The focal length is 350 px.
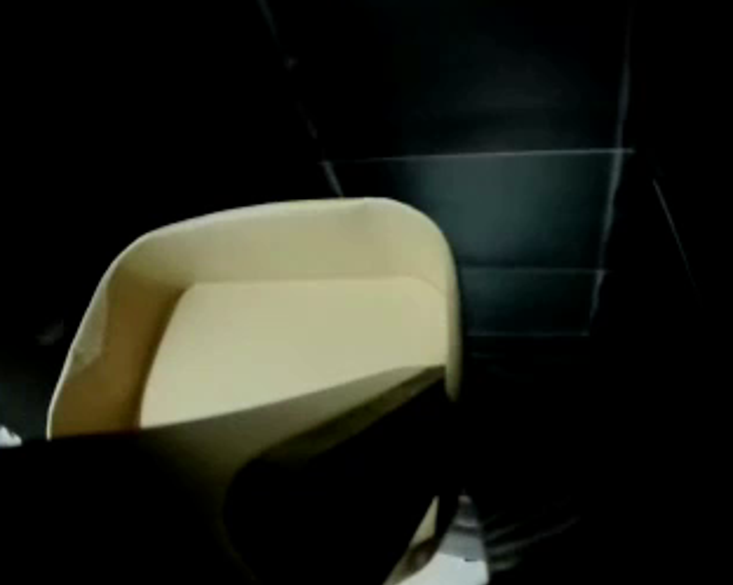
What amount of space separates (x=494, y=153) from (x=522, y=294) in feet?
0.585

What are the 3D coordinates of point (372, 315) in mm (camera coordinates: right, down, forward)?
(2, 10, 155)

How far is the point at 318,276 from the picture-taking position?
6.53 inches

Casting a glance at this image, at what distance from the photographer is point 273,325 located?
0.170 meters

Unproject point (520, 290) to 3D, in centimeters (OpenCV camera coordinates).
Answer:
(16.6, 0.3, 36.9)

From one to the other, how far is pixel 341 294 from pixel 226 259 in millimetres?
59

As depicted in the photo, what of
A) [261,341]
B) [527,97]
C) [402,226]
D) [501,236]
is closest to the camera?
[402,226]

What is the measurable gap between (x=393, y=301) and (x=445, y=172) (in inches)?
7.15

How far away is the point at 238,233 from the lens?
160 mm

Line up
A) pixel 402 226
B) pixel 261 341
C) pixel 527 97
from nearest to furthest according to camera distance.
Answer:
pixel 402 226 → pixel 261 341 → pixel 527 97

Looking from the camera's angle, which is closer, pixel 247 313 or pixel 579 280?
pixel 247 313

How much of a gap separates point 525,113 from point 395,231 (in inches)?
6.67

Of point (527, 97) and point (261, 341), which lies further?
point (527, 97)

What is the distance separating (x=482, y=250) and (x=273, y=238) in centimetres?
24.4

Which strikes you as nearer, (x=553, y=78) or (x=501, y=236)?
(x=553, y=78)

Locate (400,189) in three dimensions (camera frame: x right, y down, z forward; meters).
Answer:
(0.030, -0.096, 0.322)

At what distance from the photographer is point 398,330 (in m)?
0.150

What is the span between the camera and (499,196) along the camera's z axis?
28.8 cm

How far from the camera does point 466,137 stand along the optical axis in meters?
0.255

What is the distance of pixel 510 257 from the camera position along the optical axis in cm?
33.7

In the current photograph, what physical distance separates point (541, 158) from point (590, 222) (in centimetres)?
8.1

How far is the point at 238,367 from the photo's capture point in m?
0.172

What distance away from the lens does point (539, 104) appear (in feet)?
0.689
